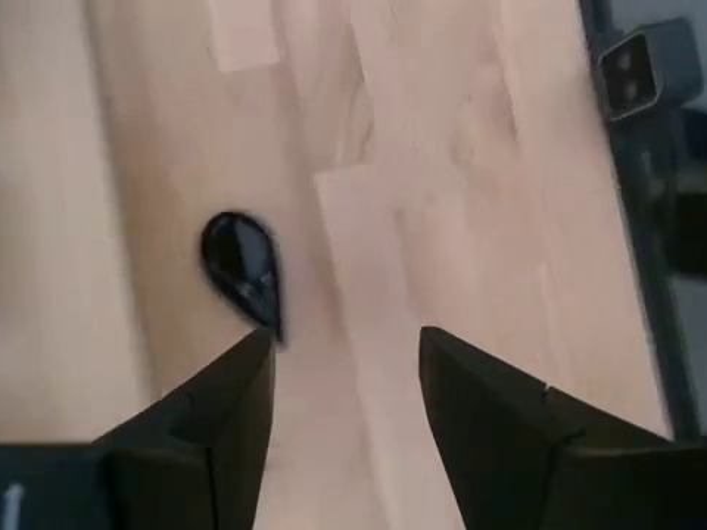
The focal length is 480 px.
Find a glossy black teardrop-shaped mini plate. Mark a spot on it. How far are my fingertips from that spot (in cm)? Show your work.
Where the fingertips would meet: pixel (351, 353), depth: about 11.0 cm
Glossy black teardrop-shaped mini plate: pixel (242, 265), depth: about 31.2 cm
Forward = object depth - fingertip depth = 31.2 - 11.0 = 20.2 cm
Right of the fingertips: about -5.3 cm
Down from the fingertips: about -2.2 cm
Total distance = sqrt(forward^2 + right^2 + down^2) = sqrt(20.2^2 + (-5.3)^2 + (-2.2)^2) = 21.0 cm
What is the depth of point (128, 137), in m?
0.32
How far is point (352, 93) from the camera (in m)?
0.32
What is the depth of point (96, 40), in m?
0.32
